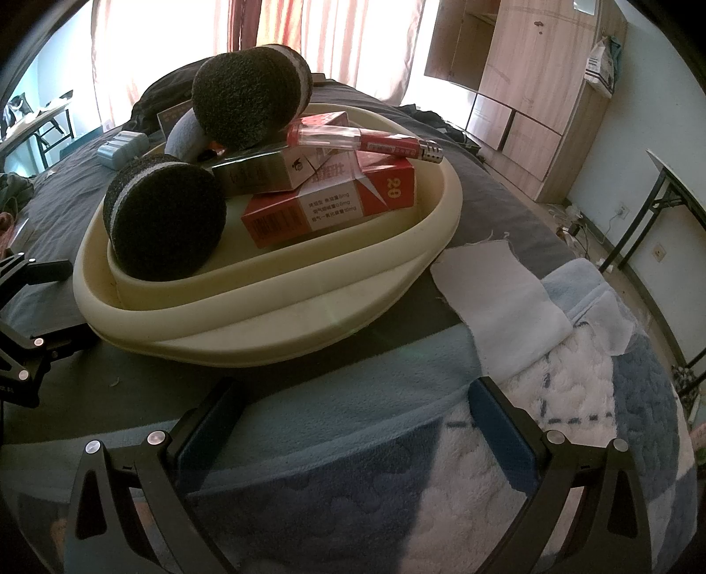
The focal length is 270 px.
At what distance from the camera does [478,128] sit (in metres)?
1.433

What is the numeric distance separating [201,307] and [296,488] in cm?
7.1

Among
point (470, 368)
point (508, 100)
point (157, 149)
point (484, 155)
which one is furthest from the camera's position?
point (484, 155)

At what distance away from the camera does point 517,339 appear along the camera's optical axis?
119mm

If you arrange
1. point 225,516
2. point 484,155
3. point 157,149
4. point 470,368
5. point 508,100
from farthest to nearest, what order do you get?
1. point 484,155
2. point 508,100
3. point 157,149
4. point 470,368
5. point 225,516

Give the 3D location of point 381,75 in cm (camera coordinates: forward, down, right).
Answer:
(144.7, -160.8, 20.0)

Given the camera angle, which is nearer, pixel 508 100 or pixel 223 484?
pixel 223 484

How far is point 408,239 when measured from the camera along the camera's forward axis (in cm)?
9.7

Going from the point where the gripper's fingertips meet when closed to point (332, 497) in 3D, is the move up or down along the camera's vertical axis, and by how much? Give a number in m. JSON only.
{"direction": "down", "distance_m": 0.034}

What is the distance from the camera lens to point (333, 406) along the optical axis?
10.3cm

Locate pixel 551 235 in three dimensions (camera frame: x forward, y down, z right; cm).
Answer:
(18.3, -5.7, 16.8)

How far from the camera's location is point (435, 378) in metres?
0.110

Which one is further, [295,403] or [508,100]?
[508,100]

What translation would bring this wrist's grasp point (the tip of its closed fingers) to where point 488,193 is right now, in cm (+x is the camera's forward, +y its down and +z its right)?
(8.1, -13.4, 11.9)

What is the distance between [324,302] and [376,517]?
0.080 m

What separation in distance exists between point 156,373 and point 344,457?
0.306 ft

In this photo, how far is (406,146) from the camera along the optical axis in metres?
0.110

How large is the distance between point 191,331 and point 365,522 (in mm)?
89

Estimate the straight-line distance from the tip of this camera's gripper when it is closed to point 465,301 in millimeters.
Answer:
68

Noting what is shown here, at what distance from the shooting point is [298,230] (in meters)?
0.124

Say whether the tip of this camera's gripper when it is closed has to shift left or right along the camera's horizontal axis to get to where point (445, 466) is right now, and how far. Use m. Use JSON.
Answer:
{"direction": "right", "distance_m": 0.034}

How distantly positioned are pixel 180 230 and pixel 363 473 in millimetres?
127

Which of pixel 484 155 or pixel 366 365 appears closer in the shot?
pixel 366 365

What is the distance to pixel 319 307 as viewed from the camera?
83 millimetres

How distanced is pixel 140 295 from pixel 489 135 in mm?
1948

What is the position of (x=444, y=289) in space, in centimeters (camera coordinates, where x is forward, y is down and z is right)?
(13.8, -0.7, 4.8)

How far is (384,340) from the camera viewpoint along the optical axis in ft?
0.398
